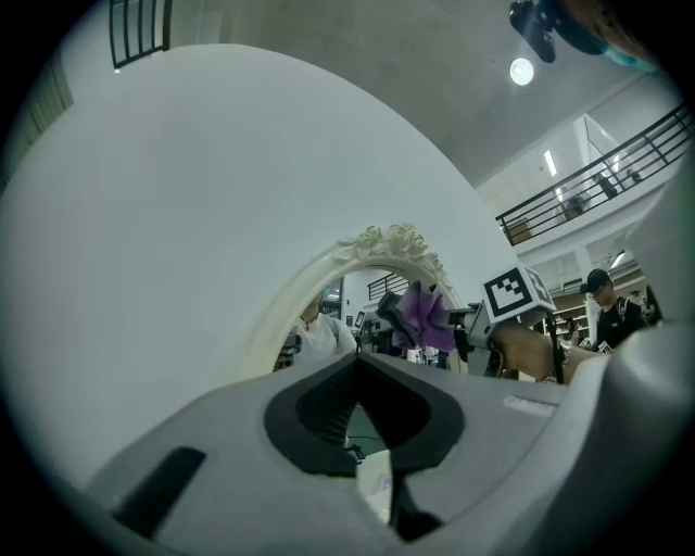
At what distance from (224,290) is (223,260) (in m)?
0.04

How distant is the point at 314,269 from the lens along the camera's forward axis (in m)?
0.24

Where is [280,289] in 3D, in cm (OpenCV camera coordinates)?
(-9.8, 1.8, 21.3)

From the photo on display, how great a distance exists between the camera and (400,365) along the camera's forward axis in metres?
0.09

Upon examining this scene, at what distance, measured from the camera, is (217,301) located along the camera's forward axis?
17.6cm

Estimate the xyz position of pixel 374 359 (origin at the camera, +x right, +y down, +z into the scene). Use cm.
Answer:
(1.3, 5.2, 9.6)

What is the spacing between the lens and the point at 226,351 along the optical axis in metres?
0.16

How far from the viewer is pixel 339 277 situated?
26.3cm

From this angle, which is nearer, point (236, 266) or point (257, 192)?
point (236, 266)

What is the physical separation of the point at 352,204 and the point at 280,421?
1.121 ft

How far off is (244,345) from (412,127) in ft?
4.74

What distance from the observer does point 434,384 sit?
0.210 feet

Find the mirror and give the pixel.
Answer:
[359, 287]

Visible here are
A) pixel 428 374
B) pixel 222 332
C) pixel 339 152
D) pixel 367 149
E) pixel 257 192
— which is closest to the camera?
pixel 428 374

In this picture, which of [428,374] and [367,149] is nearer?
[428,374]

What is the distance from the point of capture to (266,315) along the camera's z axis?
19.6cm

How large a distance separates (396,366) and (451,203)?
2.454 feet

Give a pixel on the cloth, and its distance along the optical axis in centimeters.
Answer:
[426, 318], 29.8 centimeters

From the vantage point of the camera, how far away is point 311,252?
250 millimetres
